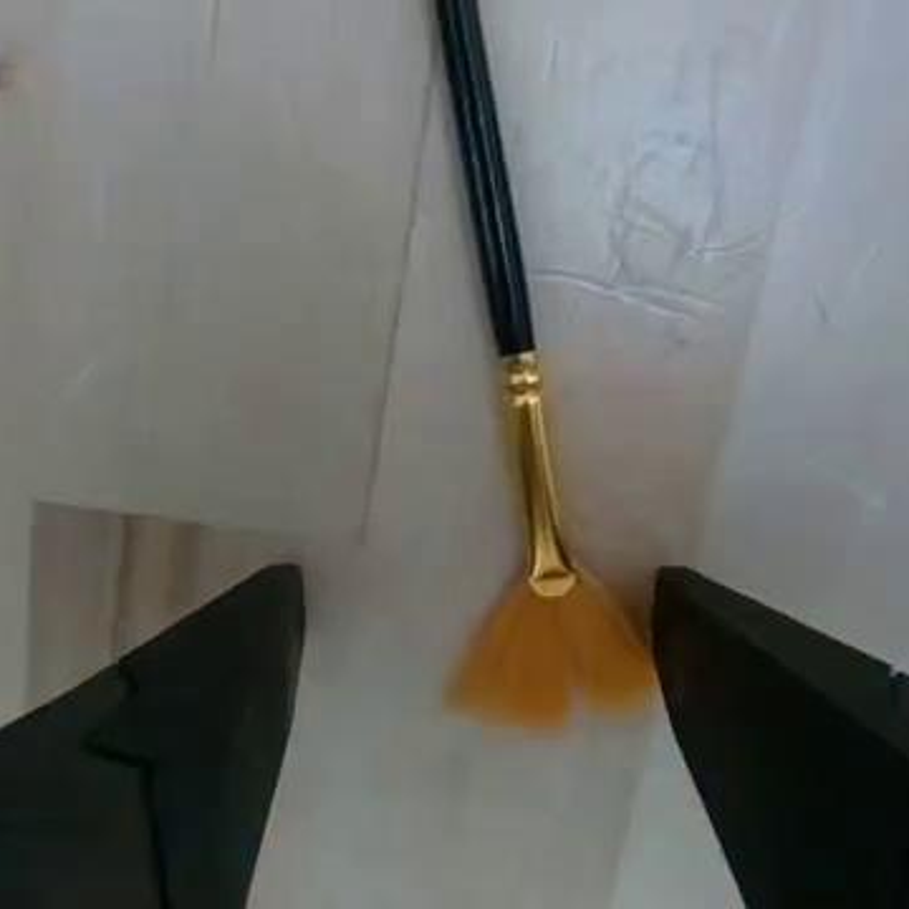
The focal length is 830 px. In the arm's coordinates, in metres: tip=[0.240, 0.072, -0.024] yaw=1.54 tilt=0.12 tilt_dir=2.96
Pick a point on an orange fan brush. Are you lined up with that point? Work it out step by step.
Orange fan brush: pixel (534, 587)
Going straight down, the gripper lands at: (482, 600)
Offset right in the picture ≈ 0.005 m
Offset up in the picture ≈ 0.005 m
Picture right, in the arm's axes = (cos(yaw), sin(yaw)) = (cos(1.54), sin(1.54)) = (0.031, 1.000)
Picture up, in the arm's axes = (-sin(yaw), cos(yaw)) = (-1.000, 0.031)
Move = offset right × picture right + offset up × picture up = 0.005 × (0.031, 1.000) + 0.005 × (-1.000, 0.031) = (-0.005, 0.005) m
Goal = tip + move = (0.240, 0.072) + (-0.005, 0.005) = (0.235, 0.077) m
Distance to move = √((-0.005)² + 0.005²) = 0.007 m
Lined up (within 0.02 m)? 0.007 < 0.02, so yes
